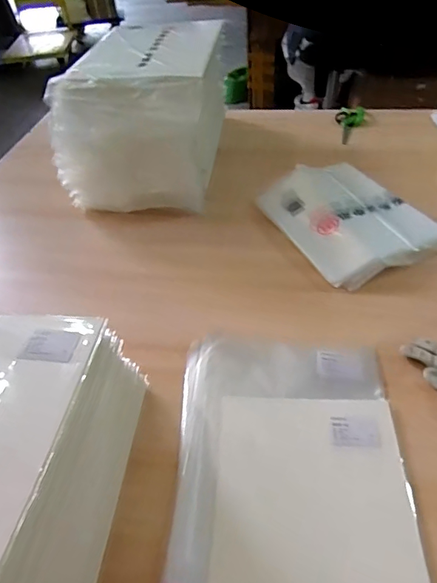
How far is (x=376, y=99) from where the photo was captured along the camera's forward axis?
2.165m

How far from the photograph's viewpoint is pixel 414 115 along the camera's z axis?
45.27 inches

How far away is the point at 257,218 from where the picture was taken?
864mm

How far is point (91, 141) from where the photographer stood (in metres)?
0.832

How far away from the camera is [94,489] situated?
1.532 feet

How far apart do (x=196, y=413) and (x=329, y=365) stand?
0.192 metres

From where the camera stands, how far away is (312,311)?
26.83 inches

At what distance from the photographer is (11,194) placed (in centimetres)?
106.3

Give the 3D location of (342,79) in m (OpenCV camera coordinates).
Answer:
(0.607, -1.040, 2.187)

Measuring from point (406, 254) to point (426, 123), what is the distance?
56.6 centimetres

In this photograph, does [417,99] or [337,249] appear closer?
[337,249]

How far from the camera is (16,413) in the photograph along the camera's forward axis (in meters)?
0.403

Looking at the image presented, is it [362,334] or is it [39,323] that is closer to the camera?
[39,323]

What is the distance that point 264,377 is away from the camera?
0.599 m

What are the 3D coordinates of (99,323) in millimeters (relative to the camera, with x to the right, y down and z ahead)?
(-133, 35, 495)

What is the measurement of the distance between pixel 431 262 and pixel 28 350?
1.986 feet

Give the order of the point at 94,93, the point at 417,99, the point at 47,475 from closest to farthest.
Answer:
the point at 47,475
the point at 94,93
the point at 417,99

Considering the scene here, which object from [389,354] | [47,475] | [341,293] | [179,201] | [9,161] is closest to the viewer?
[47,475]

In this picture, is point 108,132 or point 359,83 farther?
point 359,83

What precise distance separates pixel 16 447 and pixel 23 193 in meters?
0.833

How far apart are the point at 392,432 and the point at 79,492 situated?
1.173 ft

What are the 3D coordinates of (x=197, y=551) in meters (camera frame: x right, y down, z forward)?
(-0.021, 0.265, 0.454)

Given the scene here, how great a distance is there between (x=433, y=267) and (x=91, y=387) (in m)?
0.555
